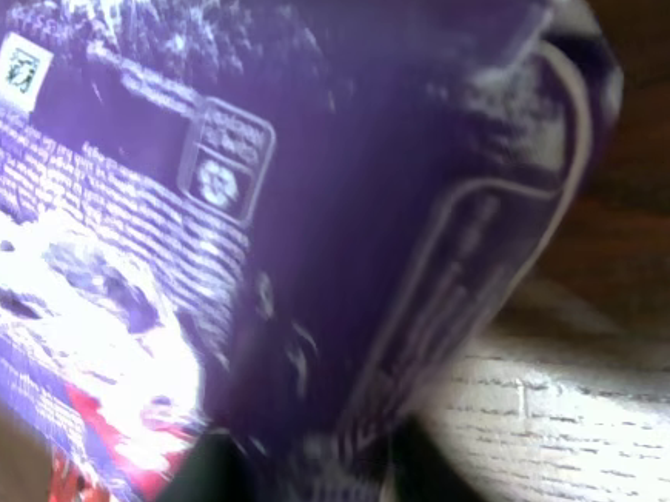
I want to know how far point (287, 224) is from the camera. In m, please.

0.073 m

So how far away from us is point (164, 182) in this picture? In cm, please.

8.2 cm

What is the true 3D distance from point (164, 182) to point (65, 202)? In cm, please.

2.8 cm

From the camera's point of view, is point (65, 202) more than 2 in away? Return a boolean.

true

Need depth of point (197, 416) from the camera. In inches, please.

3.6 in

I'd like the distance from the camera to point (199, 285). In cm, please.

8.3 cm

